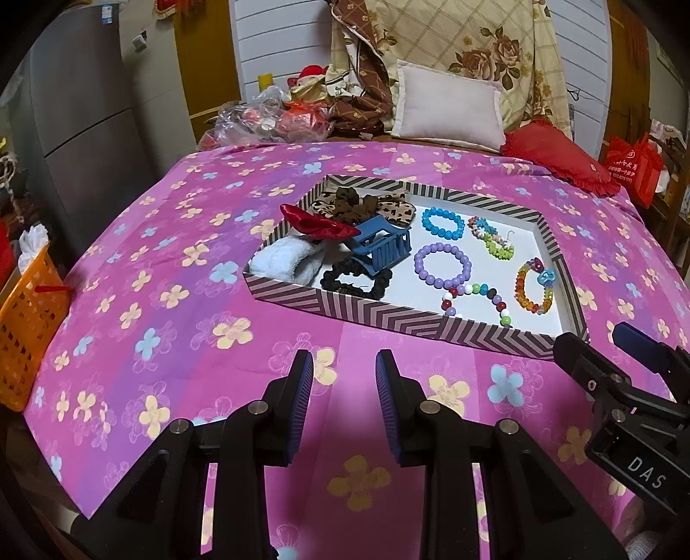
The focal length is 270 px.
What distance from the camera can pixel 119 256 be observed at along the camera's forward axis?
1.163 feet

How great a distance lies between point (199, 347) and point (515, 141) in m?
0.978

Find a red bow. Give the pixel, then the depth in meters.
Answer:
[319, 224], 0.244 meters

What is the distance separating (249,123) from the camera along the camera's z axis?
0.722 metres

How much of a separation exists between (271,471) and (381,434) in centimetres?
8.4

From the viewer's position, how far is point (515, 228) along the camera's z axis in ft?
1.063

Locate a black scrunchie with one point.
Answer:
[356,280]

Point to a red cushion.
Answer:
(556,155)

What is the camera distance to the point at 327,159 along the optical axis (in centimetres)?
54.0

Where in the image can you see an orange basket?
(26, 328)

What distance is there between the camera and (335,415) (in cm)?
17.9

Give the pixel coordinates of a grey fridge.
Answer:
(82, 112)

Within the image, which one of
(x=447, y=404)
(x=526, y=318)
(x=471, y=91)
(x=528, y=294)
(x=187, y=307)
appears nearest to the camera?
(x=447, y=404)

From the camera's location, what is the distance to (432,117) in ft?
2.334

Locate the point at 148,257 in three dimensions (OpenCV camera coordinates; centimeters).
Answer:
(-31.2, -5.0, 33.4)

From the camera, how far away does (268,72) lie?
83.7cm

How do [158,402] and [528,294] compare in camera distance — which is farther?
[528,294]

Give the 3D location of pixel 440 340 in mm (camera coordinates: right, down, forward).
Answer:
(83, 44, 217)

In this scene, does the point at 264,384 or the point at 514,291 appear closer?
the point at 264,384

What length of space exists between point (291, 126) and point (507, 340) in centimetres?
82.6

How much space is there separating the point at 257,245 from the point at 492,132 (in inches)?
33.50

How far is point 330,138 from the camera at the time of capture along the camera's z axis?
80.9cm

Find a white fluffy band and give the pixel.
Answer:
(285,261)
